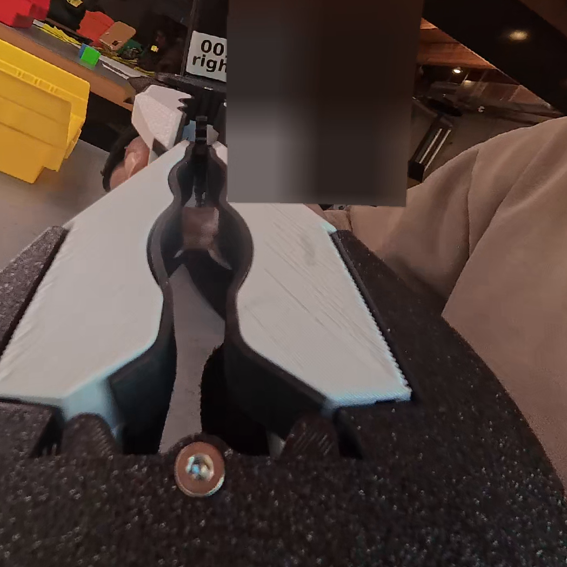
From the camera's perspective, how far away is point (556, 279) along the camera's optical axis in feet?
0.989

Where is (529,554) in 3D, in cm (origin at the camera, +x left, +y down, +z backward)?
(-2.6, 2.8, -6.2)

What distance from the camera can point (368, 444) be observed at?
2.65 inches

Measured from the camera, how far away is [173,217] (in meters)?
0.098

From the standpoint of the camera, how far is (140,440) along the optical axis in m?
0.239

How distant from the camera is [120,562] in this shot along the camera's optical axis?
0.049m

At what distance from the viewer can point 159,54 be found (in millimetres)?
4240

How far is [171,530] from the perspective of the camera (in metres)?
0.052

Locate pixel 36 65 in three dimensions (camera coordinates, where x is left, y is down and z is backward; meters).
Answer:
(0.340, -0.297, -0.503)

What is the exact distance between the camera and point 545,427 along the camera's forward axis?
0.269m

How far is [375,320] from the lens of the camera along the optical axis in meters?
0.083
